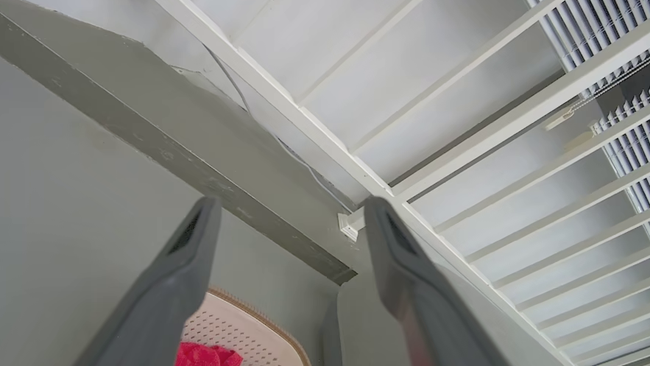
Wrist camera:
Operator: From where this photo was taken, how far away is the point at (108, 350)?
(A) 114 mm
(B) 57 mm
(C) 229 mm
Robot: B
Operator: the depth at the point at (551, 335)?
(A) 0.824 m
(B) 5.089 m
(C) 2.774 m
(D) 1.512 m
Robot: D
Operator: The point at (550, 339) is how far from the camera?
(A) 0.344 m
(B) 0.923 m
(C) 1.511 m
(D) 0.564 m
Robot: C
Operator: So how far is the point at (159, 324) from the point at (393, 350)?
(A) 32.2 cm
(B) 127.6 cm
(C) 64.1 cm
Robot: C
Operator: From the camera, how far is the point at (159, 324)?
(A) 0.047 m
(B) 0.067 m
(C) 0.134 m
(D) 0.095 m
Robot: B
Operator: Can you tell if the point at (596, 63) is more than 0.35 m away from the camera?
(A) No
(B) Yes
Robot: B
